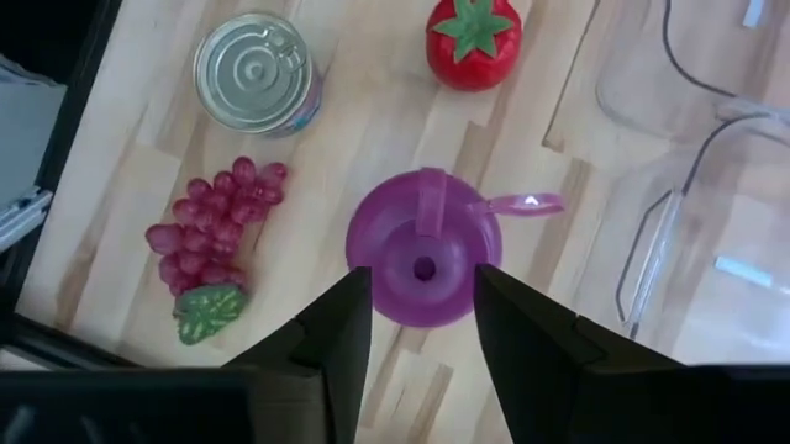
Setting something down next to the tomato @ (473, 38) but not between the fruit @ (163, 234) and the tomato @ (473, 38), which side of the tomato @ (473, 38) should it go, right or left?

right

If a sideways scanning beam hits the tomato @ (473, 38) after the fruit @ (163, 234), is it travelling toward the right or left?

right

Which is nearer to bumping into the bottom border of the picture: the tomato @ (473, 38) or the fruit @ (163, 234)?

the fruit

